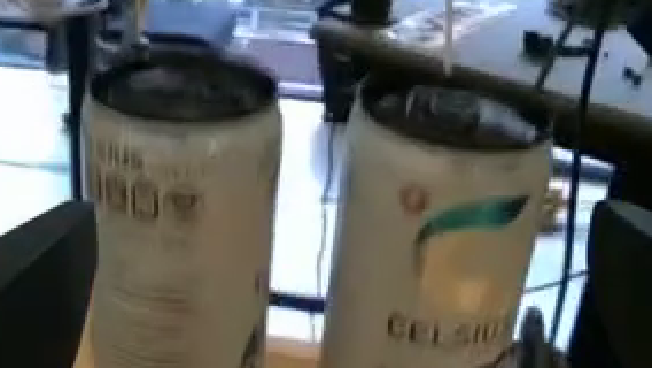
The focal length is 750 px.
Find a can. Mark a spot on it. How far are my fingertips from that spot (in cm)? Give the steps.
Where the fingertips would meet: pixel (335, 232), depth ≈ 11.0 cm
Can: pixel (446, 152), depth ≈ 18.9 cm
Forward = object depth - fingertip depth = 18.9 - 11.0 = 7.9 cm
Right of the fingertips ≈ 3.6 cm
Down from the fingertips ≈ -0.6 cm
Distance = √(forward² + right² + down²) = √(7.9² + 3.6² + (-0.6)²) = 8.7 cm
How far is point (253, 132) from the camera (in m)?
0.202
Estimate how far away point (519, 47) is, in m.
0.794
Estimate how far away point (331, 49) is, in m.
0.851
